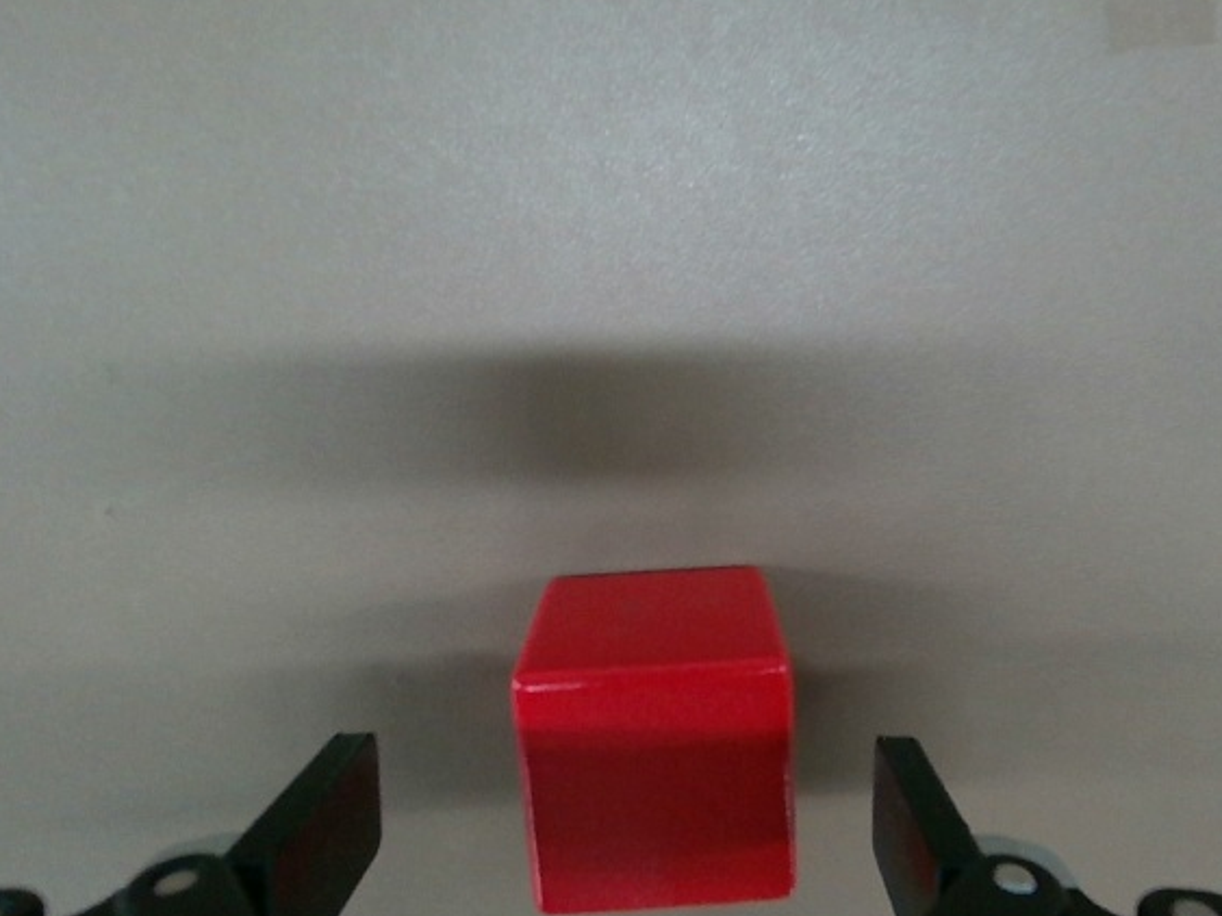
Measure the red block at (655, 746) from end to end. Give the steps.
Real size ≈ 6.5 cm
Edge pixels: (644, 574), (666, 905)
Size in the image = √((666 - 644)² + (905 - 574)²) = 332 px
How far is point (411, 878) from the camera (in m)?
0.206
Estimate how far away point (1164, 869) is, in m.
0.211
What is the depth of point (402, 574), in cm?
19.1
